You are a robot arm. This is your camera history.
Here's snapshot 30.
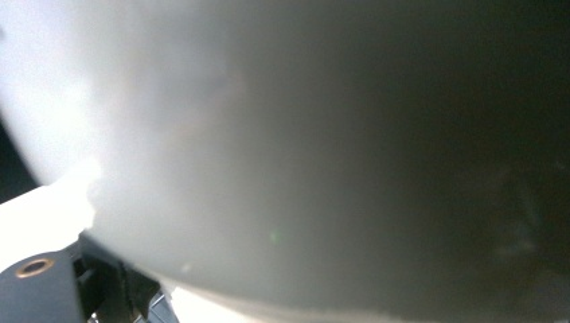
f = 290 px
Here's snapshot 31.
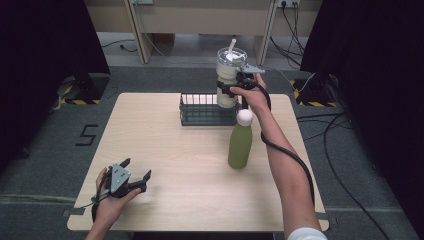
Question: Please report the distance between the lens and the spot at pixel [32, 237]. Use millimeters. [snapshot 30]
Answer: 360 mm.

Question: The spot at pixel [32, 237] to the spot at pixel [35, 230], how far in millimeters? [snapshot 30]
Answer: I'd say 13 mm.

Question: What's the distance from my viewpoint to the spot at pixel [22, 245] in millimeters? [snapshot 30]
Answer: I'd say 349 mm.

